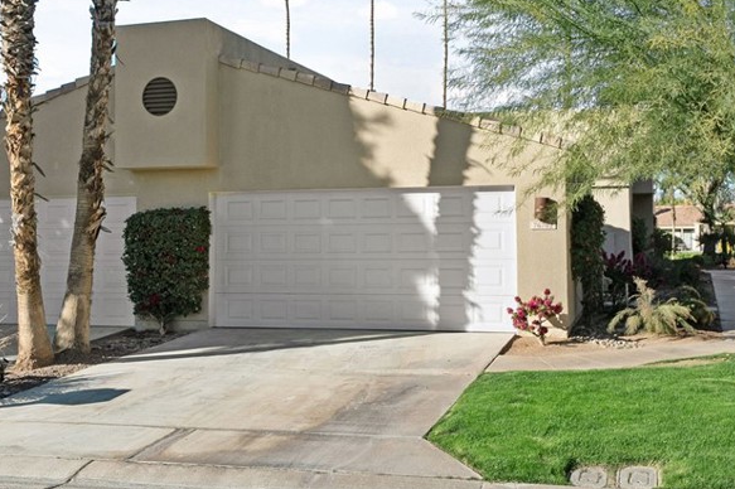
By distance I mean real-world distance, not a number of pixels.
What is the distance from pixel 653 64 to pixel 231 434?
5.26 meters

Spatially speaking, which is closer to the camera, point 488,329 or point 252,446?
point 252,446

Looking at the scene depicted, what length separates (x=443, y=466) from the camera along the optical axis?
24.8ft

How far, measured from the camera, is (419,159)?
14.2 meters

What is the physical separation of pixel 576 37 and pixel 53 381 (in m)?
7.33

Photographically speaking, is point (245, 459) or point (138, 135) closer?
point (245, 459)

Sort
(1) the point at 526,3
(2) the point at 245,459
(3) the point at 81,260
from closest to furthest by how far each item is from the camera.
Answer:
(2) the point at 245,459 < (1) the point at 526,3 < (3) the point at 81,260

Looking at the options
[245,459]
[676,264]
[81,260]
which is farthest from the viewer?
[676,264]

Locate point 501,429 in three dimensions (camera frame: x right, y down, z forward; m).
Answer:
(1.16, 1.60, 8.26)

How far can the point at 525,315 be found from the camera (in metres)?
13.3

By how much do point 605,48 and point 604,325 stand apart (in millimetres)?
6465

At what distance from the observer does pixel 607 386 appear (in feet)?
32.0

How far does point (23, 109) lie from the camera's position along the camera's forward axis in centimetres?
1214

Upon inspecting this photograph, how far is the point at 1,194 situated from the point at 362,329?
701 cm

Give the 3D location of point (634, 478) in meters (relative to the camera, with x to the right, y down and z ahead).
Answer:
(1.99, 1.73, 7.05)

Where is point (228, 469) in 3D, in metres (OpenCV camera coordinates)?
(-1.10, 1.79, 7.73)

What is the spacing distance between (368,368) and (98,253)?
6.32m

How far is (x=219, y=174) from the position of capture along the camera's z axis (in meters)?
15.2

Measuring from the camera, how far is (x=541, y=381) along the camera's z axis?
33.7 ft

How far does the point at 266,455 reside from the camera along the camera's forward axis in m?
8.07

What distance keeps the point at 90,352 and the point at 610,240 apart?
12.6 m

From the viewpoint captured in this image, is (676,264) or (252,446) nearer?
(252,446)

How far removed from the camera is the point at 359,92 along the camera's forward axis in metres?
14.4
